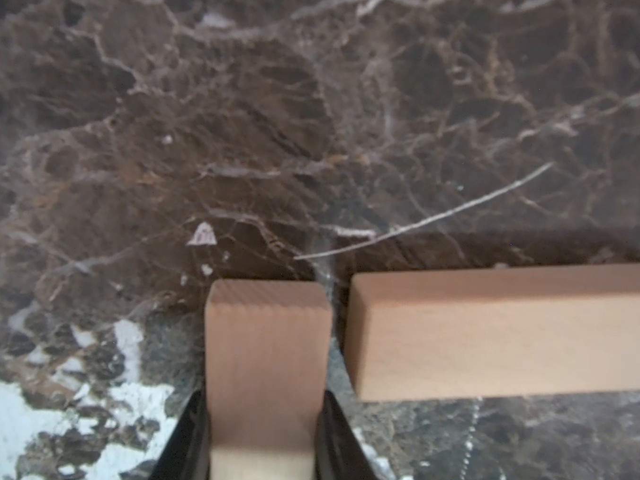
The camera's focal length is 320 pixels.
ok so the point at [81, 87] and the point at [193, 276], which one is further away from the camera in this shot the point at [193, 276]
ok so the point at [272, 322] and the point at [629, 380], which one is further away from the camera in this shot the point at [629, 380]
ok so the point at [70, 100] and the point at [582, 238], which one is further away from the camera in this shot the point at [582, 238]
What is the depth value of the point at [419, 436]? 121 mm
